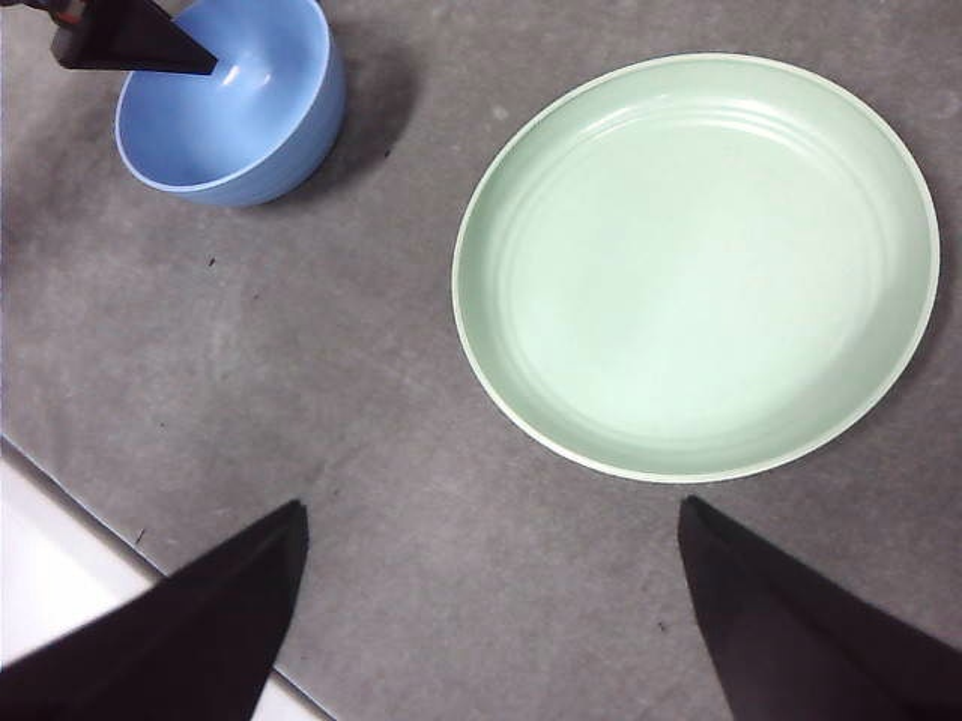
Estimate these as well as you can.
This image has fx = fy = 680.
Turned upside down by a half turn, would the image show the green plate at [696, 256] in its right half?
no
If someone blew on the green plate at [696, 256] from the side facing away from the middle of the photo, which way would it drift in the image, right or left?
left
